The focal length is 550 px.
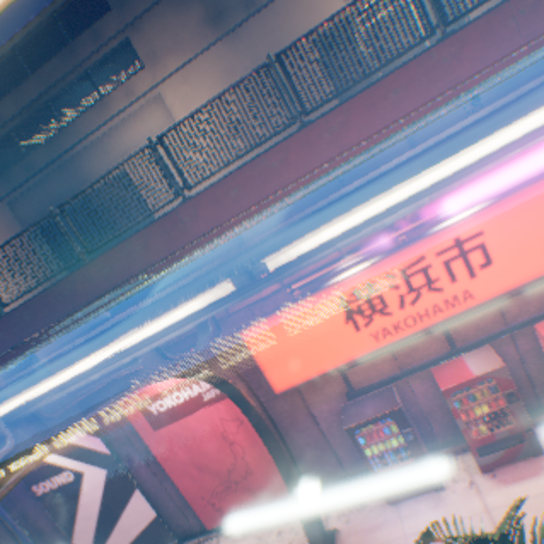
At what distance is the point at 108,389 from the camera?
559 centimetres

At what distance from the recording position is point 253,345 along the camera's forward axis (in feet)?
35.7

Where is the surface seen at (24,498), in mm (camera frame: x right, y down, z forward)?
(-6318, 5786, 12461)

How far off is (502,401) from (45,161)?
27877mm

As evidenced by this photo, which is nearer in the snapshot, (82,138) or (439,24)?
(439,24)

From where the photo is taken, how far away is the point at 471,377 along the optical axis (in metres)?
10.1

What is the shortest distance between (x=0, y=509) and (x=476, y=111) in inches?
549

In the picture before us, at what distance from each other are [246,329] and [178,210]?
2.64m

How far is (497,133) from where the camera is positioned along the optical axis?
10.4 ft

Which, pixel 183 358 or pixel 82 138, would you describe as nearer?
pixel 183 358

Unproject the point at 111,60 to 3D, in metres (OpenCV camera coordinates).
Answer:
(-8.76, -11.01, 30.41)

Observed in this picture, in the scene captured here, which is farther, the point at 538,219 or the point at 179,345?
the point at 179,345

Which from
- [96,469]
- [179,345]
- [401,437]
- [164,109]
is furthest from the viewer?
[164,109]

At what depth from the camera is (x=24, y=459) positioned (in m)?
3.90

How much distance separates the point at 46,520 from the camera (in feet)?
41.4

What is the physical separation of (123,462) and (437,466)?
6932mm

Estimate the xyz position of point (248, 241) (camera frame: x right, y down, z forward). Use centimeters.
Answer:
(-17, -17, 357)

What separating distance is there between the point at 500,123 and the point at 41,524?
45.4ft

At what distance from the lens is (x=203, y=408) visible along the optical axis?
37.6ft

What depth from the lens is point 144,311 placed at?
373 cm

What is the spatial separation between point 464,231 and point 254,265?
25.1ft

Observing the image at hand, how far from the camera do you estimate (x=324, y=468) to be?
11968mm

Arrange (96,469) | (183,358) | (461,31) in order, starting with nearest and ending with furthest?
1. (183,358)
2. (461,31)
3. (96,469)
